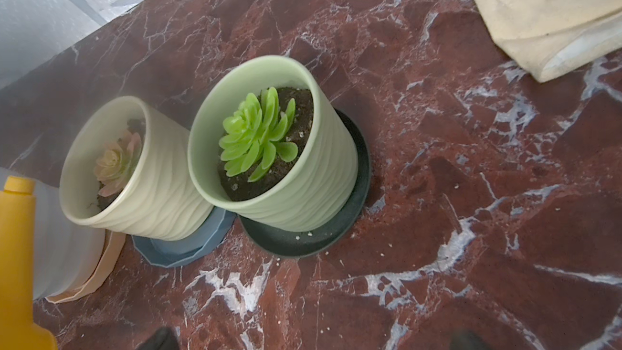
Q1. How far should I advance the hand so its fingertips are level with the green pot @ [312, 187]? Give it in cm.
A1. Roughly 11.4 centimetres.

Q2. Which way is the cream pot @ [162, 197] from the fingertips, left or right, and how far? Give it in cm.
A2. About 12.2 centimetres to the left.

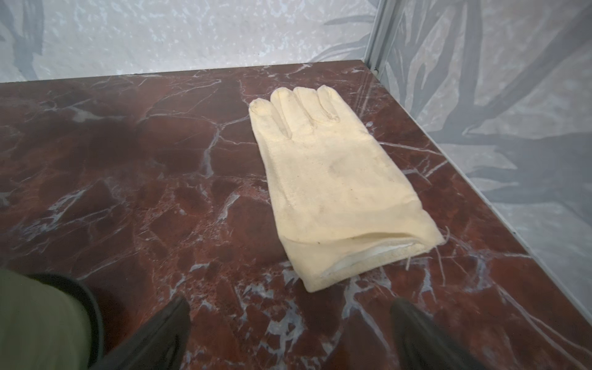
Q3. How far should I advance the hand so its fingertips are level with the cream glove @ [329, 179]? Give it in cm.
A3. Roughly 13.3 centimetres.

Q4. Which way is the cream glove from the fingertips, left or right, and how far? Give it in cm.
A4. About 4.0 centimetres to the right.

